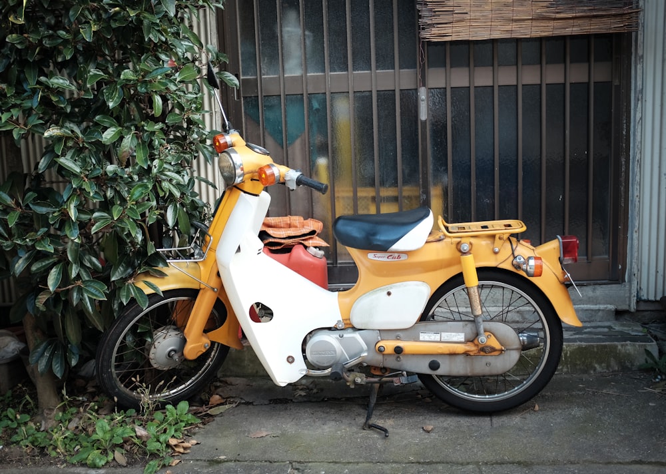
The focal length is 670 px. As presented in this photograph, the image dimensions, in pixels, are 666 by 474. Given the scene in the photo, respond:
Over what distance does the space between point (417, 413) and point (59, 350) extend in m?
2.29

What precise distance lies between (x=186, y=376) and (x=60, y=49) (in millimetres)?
2249

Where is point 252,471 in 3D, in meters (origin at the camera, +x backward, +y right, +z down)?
(-3.60, -0.43, 1.26)

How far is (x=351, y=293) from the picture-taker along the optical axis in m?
4.16

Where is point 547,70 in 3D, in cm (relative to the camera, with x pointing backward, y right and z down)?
(-501, 160, -124)

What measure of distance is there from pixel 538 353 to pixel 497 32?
2303 millimetres

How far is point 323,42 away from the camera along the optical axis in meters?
5.11

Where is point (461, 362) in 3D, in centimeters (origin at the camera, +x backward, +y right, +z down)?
(-406, 78, 76)

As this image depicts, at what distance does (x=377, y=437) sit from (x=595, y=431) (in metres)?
1.26

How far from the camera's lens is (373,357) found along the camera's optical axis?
161 inches

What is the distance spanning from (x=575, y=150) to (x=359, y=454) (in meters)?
2.86

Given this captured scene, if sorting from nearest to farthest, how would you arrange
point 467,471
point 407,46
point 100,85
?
1. point 467,471
2. point 100,85
3. point 407,46

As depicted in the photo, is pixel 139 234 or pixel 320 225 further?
pixel 320 225

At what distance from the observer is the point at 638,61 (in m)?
4.92

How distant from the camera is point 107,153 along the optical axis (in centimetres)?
419

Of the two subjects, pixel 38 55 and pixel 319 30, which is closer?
pixel 38 55

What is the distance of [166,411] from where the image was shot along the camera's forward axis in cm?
422

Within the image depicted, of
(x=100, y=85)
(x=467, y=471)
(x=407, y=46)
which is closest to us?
(x=467, y=471)

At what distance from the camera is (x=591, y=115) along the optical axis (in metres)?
5.00

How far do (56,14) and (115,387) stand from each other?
2.23m

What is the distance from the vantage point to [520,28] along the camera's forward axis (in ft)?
15.9

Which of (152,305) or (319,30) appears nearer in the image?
(152,305)

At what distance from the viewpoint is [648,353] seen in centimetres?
463
